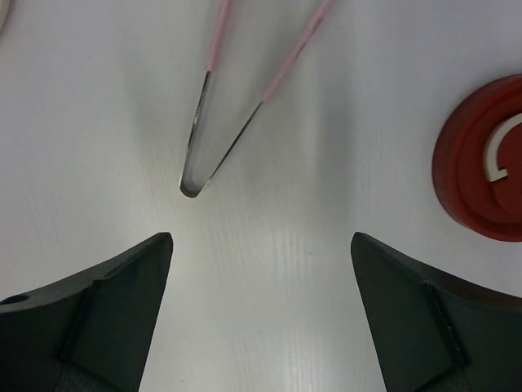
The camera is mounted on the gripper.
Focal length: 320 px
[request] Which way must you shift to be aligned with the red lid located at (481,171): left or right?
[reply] Right.
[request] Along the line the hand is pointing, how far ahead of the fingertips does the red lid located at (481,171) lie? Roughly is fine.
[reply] About 0.07 m.
